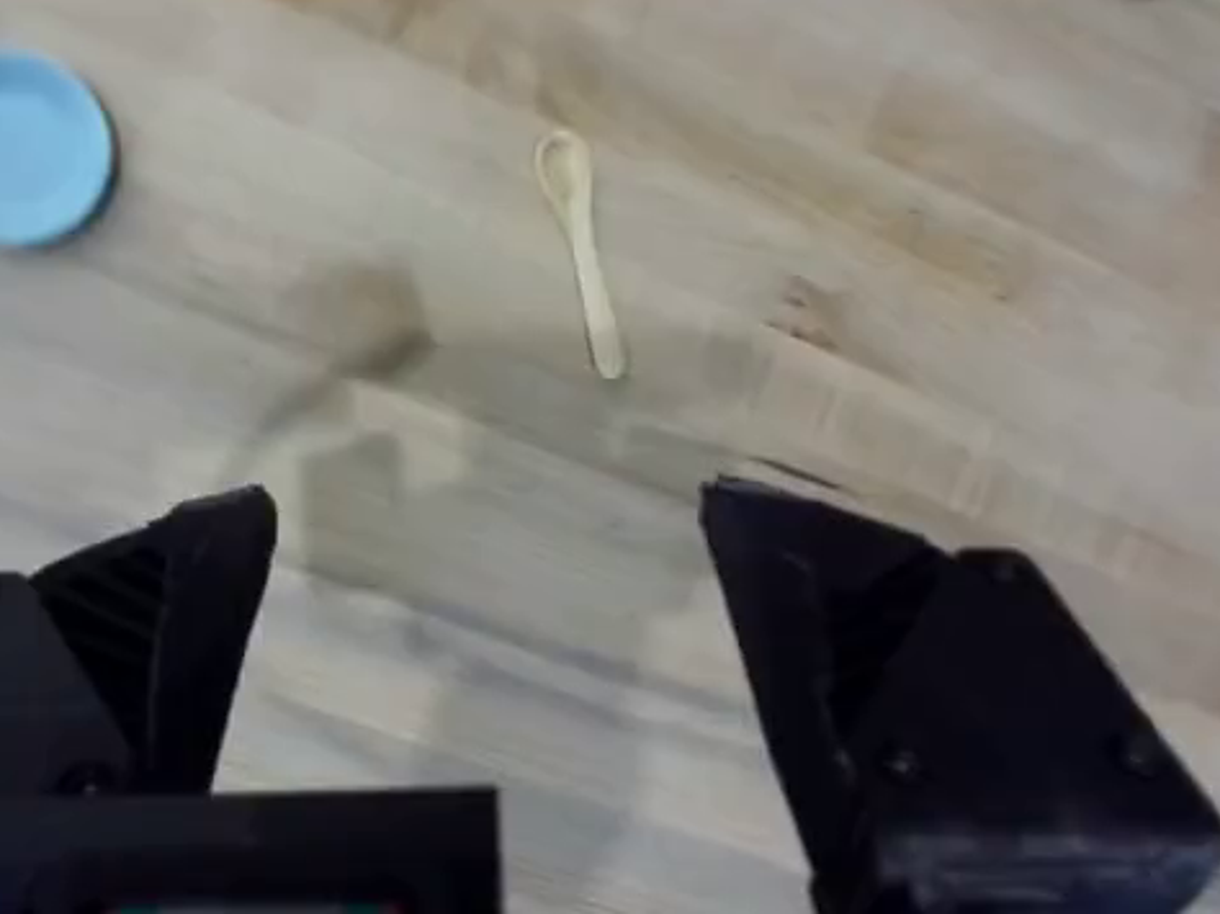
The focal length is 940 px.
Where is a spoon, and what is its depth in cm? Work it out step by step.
Position in the image: (564, 153)
Endpoints: (557, 130), (601, 375)
Size in pixels = sqrt((601 - 557)**2 + (375 - 130)**2) = 249 px
Physical size ~ 11.0 cm
Depth = focal length * physical size / size in pixels = 940 * 11.0 / 249 = 41.5 cm
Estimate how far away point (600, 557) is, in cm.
43.3
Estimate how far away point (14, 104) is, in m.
0.38
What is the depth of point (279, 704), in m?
0.42
